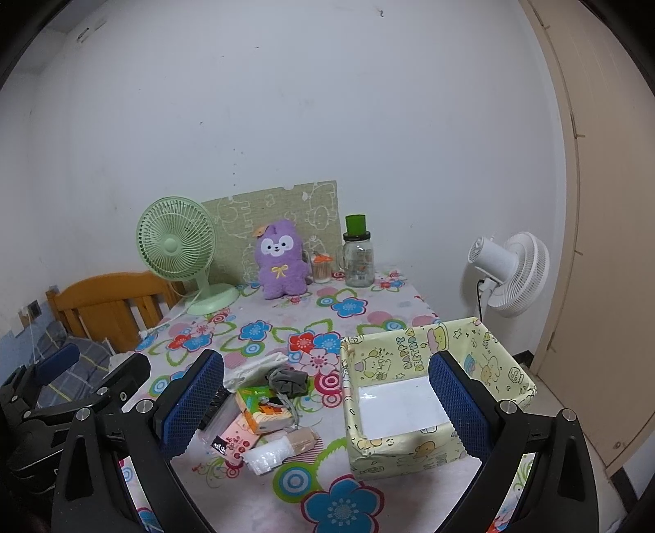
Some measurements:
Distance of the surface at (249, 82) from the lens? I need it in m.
0.555 metres

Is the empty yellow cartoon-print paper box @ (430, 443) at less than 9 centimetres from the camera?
no

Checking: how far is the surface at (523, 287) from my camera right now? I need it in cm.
55.1 centimetres

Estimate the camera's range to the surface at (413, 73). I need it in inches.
22.1 inches

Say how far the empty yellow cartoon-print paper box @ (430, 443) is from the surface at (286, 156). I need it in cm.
72.7 centimetres

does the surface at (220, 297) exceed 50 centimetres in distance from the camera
yes

